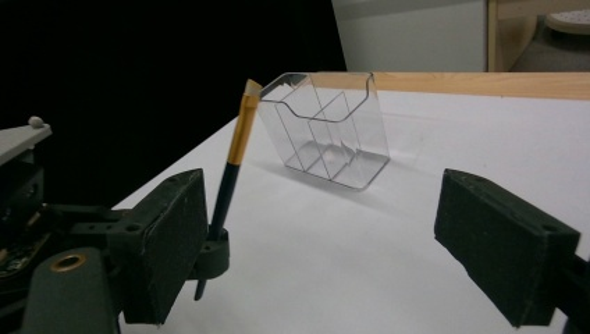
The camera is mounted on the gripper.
Report the depth value at point <528, 127>.
[A] 293 millimetres
[B] 774 millimetres
[C] 476 millimetres
=> [A] 293 millimetres
Report the depth value at point <461, 287>.
[A] 203 millimetres
[B] 115 millimetres
=> [A] 203 millimetres
Report the depth value at point <373, 299>.
[A] 217 millimetres
[B] 777 millimetres
[C] 508 millimetres
[D] 332 millimetres
=> [A] 217 millimetres
Report the depth value at point <388, 249>.
[A] 245 millimetres
[B] 146 millimetres
[C] 410 millimetres
[D] 686 millimetres
=> [A] 245 millimetres
